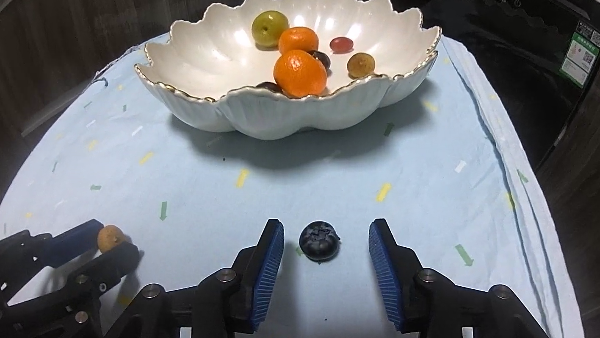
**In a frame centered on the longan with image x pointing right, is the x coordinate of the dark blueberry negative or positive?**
Positive.

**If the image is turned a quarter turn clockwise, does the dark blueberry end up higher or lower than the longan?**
Lower.

